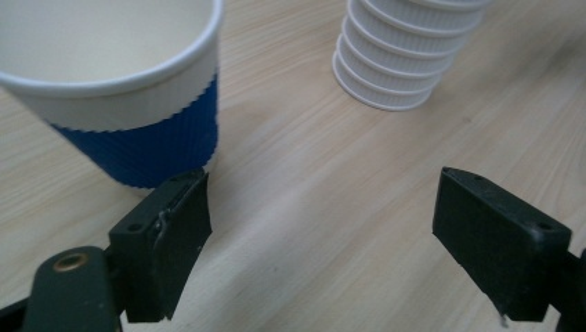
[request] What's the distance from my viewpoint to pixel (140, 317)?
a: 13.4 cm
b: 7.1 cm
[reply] b
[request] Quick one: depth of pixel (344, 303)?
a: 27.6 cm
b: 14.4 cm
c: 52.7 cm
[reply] b
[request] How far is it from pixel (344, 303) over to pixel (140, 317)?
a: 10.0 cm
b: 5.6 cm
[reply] a
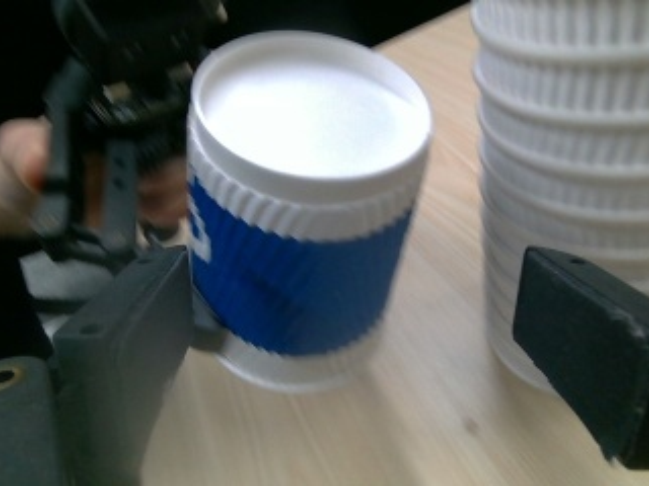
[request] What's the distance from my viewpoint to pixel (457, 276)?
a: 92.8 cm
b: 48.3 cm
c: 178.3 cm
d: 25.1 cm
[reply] d
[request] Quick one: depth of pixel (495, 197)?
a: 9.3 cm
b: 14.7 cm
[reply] b
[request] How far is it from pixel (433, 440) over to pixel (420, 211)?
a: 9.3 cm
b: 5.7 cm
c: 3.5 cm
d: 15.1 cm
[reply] d
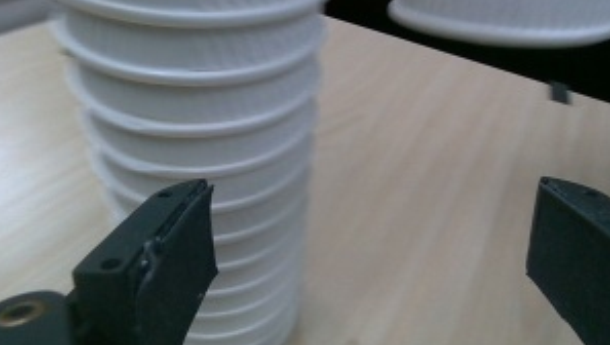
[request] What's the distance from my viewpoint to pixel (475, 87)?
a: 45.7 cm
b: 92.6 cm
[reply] a
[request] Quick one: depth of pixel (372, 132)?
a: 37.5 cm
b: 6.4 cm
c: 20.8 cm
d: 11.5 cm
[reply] a
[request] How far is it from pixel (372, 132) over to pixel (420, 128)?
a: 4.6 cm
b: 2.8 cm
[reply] a
